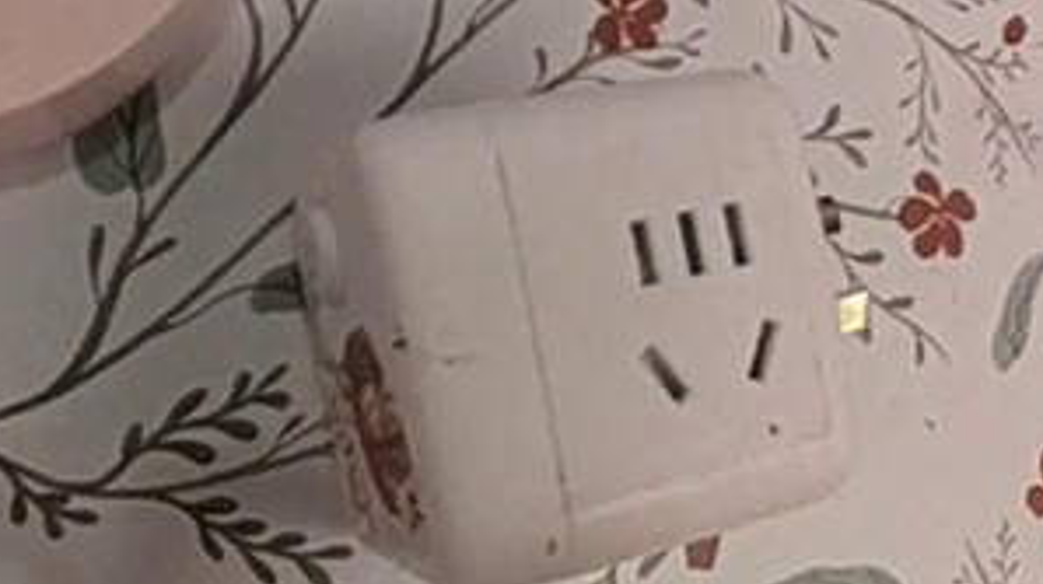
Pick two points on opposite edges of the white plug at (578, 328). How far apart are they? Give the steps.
Physical size ~ 5.3 cm
Endpoints: (537, 99), (620, 556)
Size in pixels = sqrt((620 - 537)**2 + (556 - 99)**2) = 464 px
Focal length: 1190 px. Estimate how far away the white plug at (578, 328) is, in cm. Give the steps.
Depth = focal length * physical size / size in pixels = 1190 * 5.3 / 464 = 13.6 cm
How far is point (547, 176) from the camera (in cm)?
13.3
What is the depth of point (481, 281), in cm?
13.0
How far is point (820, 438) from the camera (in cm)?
13.5
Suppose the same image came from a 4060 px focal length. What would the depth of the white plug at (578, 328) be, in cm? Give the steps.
Depth = focal length * physical size / size in pixels = 4060 * 5.3 / 464 = 46.4 cm
